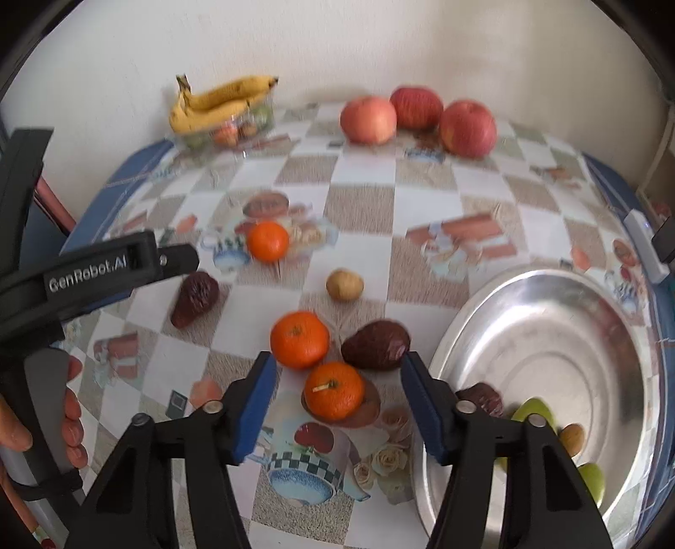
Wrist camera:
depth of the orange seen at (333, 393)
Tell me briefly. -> About 0.144 m from the camera.
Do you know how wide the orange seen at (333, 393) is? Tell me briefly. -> Around 0.037 m across.
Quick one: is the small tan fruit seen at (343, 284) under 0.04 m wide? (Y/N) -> Y
